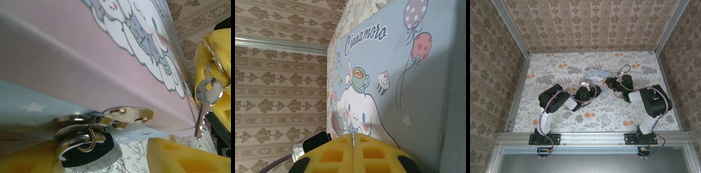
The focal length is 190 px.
### Is the distance from the camera to the tabletop near [134, 169] greater than the distance to point [222, 122]?
Yep.

### How far does the camera sit from the padlock near [73, 134]?
Roughly 0.079 m.

### The key near [202, 101] from the padlock near [73, 134], distance?
Roughly 0.071 m.

